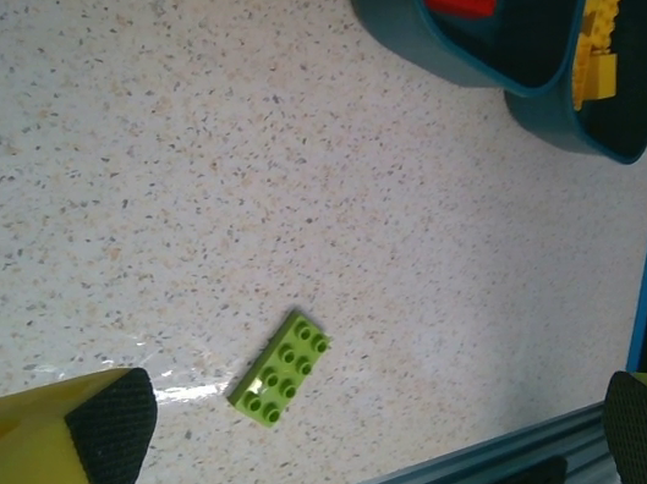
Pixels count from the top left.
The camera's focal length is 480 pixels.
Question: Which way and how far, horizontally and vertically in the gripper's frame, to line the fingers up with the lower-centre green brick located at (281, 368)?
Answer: The gripper should go 5.7 cm to the left and 13.3 cm down.

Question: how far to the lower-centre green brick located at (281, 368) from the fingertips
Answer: Estimated at 20.3 cm.

